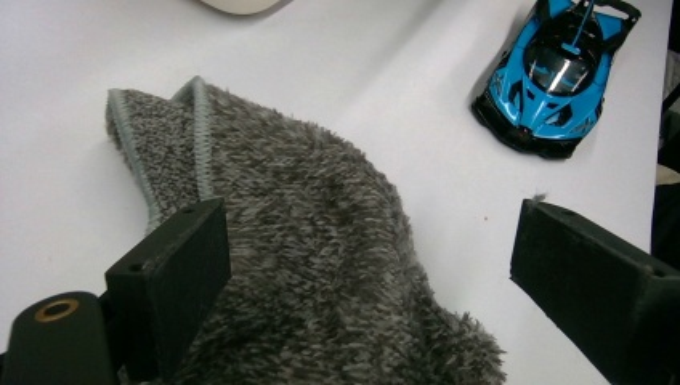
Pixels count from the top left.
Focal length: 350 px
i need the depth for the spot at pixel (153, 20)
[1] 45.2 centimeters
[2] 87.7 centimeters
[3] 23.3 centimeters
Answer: [3] 23.3 centimeters
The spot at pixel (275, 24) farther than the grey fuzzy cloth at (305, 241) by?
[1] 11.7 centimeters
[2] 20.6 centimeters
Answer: [1] 11.7 centimeters
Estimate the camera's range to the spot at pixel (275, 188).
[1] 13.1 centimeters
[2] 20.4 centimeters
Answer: [1] 13.1 centimeters
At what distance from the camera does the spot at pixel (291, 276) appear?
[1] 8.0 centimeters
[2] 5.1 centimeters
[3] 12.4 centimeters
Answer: [3] 12.4 centimeters
